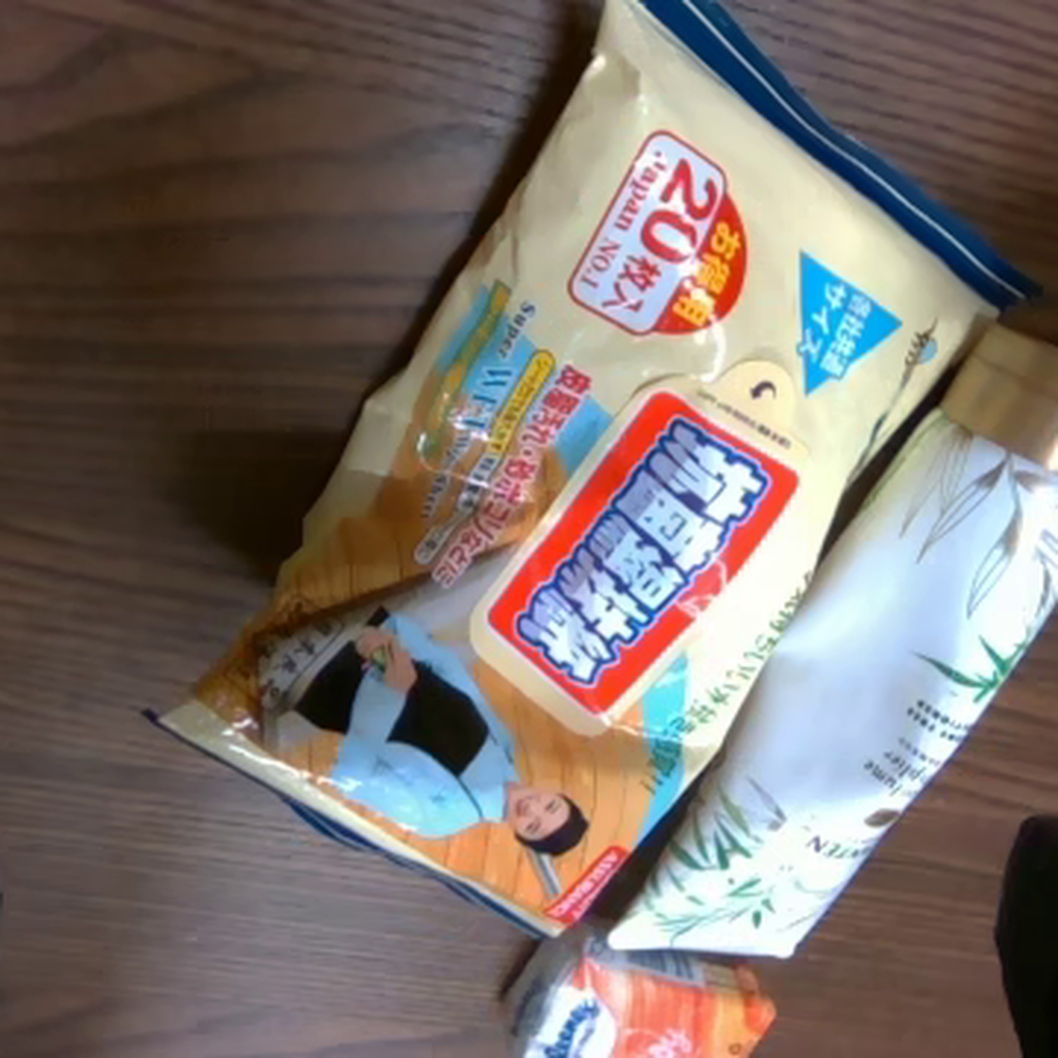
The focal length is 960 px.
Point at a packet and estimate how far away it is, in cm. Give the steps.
Pixel: (718, 298)
Endpoints: (363, 846), (827, 130)
Size in pixels = sqrt((827 - 363)^2 + (846 - 130)^2) = 853 px
Real size ≈ 19.7 cm
Depth = focal length * real size / size in pixels = 960 * 19.7 / 853 = 22.2 cm
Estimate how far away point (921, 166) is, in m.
0.24
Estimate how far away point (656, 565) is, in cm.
23.1
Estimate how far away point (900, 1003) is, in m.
0.35
